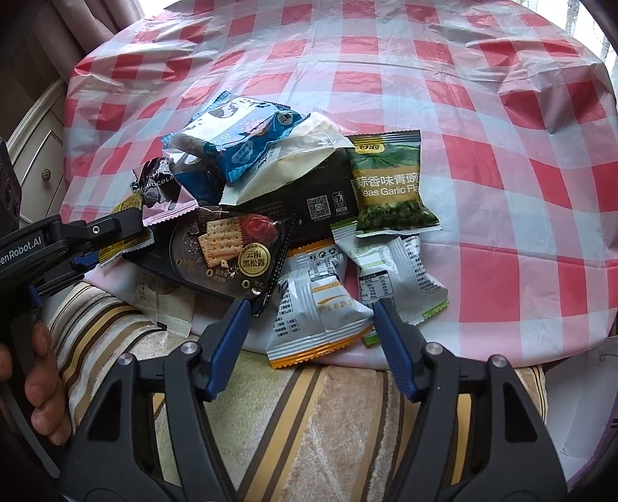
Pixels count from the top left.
The spot at pixel x=311, y=85 is how far from the camera? Answer: ~23.2 centimetres
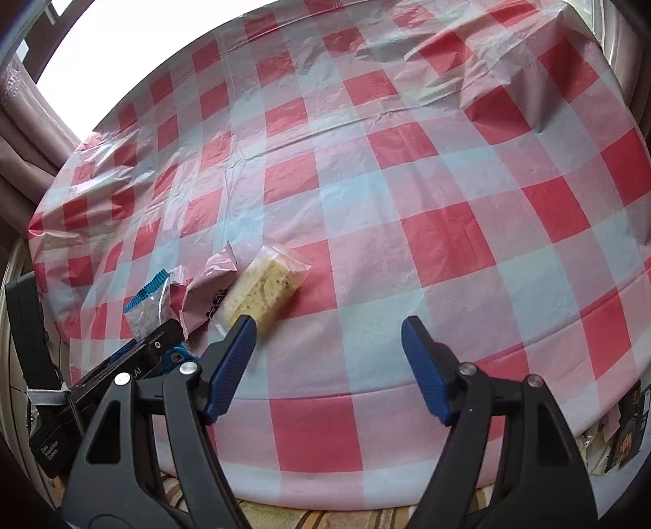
The spot at pixel x=129, y=213 is how far from the camera? Answer: ~33.4 centimetres
